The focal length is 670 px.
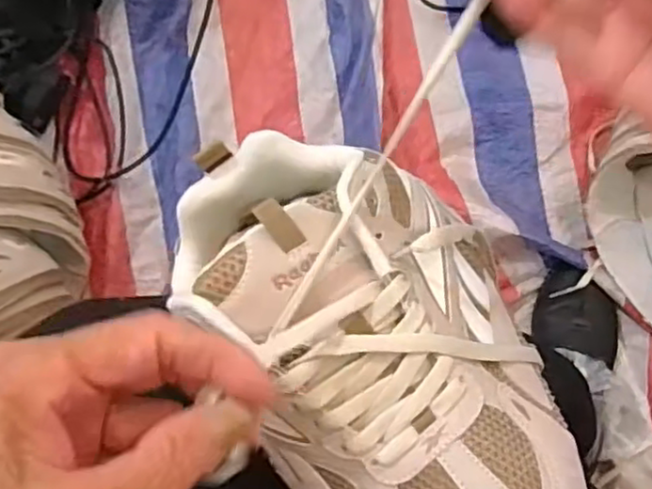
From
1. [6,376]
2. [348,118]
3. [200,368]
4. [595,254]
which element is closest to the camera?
[6,376]

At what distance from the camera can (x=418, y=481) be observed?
28.3 centimetres

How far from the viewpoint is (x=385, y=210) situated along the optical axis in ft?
1.003

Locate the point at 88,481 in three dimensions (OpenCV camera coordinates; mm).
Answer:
(-67, 70, 213)

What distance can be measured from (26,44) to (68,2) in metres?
0.065

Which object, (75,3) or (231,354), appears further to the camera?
(75,3)

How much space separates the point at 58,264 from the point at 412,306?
591mm

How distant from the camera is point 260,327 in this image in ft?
0.969

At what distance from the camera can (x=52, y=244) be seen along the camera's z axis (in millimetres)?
787

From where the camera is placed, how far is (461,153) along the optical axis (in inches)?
29.89

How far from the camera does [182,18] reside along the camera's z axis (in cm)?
85.6

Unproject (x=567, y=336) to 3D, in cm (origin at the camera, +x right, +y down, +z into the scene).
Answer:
(26.2, 10.0, 67.8)

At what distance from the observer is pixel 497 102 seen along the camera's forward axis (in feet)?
2.528

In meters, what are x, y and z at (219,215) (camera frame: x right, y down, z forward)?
(-0.046, -0.012, 0.339)

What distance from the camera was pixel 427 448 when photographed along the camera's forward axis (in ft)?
0.926

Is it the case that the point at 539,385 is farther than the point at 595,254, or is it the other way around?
the point at 595,254

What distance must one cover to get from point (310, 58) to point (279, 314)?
0.579 metres

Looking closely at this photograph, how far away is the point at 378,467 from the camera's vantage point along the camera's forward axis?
28.6cm

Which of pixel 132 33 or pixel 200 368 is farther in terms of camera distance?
pixel 132 33

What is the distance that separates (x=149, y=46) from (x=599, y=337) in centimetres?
61.5

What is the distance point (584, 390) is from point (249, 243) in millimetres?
453

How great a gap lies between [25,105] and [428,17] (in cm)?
46.0

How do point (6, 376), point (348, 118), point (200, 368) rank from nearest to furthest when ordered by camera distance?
point (6, 376) → point (200, 368) → point (348, 118)
